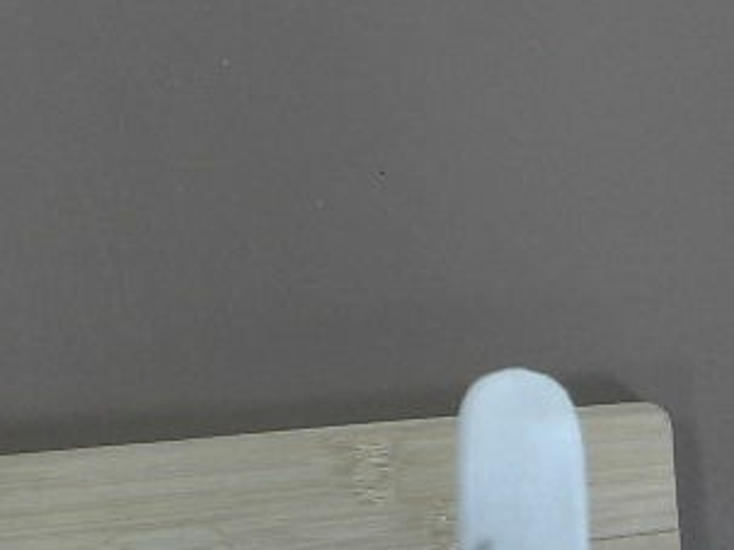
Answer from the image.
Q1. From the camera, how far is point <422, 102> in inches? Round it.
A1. 13 inches

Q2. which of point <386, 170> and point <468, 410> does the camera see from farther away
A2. point <386, 170>

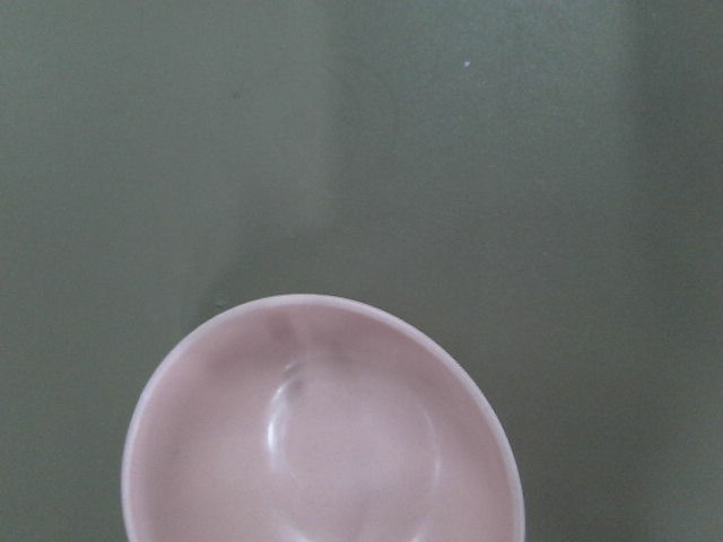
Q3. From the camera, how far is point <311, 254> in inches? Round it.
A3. 9 inches

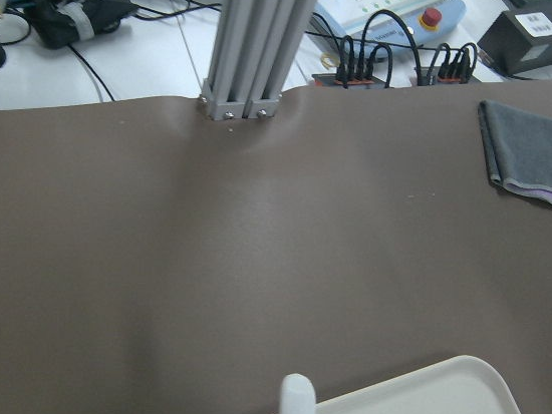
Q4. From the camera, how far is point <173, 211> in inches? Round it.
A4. 15 inches

